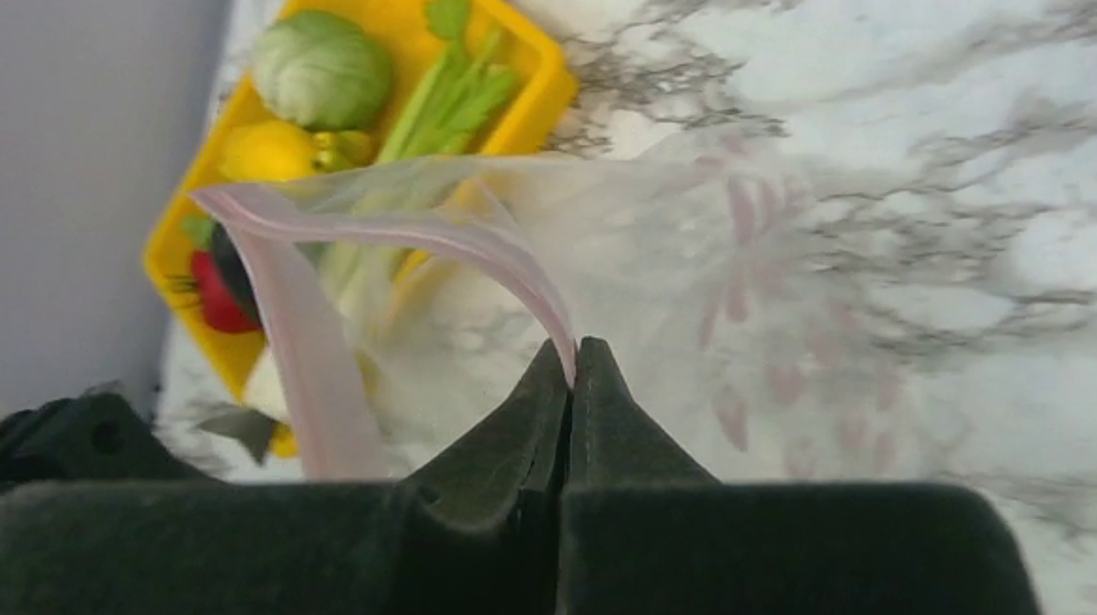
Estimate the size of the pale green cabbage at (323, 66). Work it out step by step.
Actual size ≈ 8.7 cm
Endpoints: (295, 124), (346, 21)
Size in the image = √((346 − 295)² + (124 − 21)²) = 115 px
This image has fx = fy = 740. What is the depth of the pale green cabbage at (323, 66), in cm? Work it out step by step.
Distance = focal length × actual size / size in the image = 740 × 8.7 / 115 = 56.0 cm
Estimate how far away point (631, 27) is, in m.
0.519
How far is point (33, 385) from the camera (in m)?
0.661
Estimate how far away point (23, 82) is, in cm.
61.4
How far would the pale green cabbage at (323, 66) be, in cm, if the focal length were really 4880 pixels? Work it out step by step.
Distance = focal length × actual size / size in the image = 4880 × 8.7 / 115 = 369.2 cm
